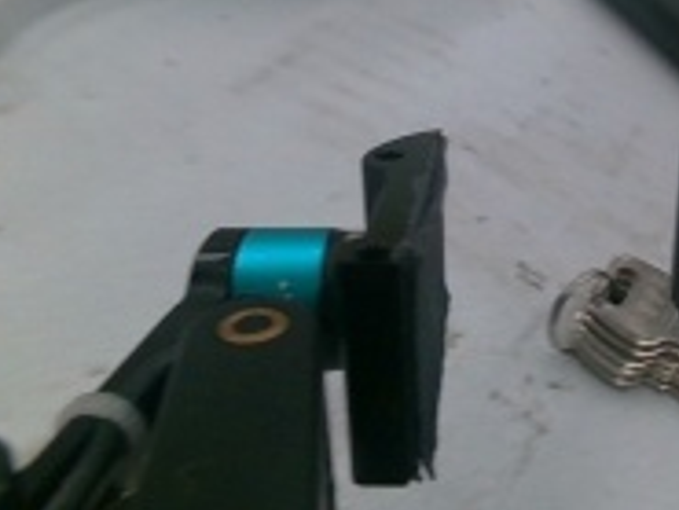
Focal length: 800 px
Give the pixel coordinates of any keys. Answer: (622, 324)
I need to know which of the spot at pixel (339, 288) and the spot at pixel (313, 181) is farther from the camera. Answer: The spot at pixel (313, 181)
Find the depth of the spot at pixel (133, 185). Answer: Approximately 20.2 centimeters
